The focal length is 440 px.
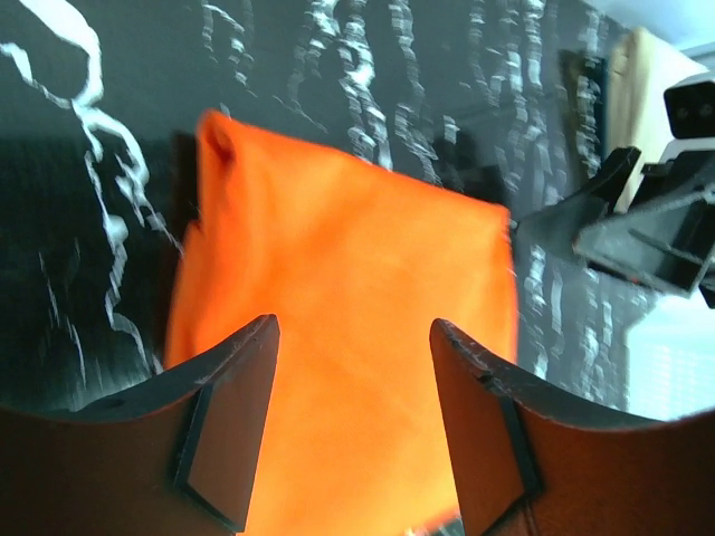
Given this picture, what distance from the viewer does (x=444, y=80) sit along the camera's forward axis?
0.277 metres

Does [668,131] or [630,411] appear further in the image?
[630,411]

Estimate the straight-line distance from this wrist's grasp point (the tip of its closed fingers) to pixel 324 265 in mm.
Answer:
56

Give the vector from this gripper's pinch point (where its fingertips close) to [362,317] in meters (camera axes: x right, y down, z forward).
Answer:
(0.003, 0.003, 0.062)

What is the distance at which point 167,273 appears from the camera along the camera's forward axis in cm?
16.8

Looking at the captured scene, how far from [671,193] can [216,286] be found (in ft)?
0.894

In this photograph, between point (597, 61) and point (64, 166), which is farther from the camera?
point (597, 61)

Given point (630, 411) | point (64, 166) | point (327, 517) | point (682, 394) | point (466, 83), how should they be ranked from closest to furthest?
1. point (64, 166)
2. point (327, 517)
3. point (466, 83)
4. point (682, 394)
5. point (630, 411)

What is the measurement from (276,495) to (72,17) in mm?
193

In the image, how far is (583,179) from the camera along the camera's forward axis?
439 mm

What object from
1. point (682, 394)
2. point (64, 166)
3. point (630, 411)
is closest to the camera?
point (64, 166)

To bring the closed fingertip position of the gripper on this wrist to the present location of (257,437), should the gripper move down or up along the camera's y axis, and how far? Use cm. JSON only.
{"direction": "down", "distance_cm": 2.8}

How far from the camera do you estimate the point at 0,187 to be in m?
0.133

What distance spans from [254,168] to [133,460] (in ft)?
0.428

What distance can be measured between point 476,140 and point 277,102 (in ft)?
0.532

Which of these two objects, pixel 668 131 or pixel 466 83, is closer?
pixel 466 83

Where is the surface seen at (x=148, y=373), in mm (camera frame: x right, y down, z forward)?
(-81, 39, 165)

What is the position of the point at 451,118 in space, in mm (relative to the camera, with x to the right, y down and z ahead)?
(61, -101, 285)

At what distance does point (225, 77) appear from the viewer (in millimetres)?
179

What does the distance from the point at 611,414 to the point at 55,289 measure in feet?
0.529

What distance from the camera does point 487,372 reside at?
9.6 cm

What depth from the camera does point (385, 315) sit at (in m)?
0.220

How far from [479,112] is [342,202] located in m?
0.159

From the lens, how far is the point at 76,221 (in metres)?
0.147

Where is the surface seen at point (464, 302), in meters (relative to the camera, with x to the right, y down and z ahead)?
(0.064, 0.018, 0.267)

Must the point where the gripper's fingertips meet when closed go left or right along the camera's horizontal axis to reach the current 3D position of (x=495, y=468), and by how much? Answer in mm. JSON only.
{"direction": "right", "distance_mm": 29}

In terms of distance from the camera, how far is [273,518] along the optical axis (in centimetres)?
18.2
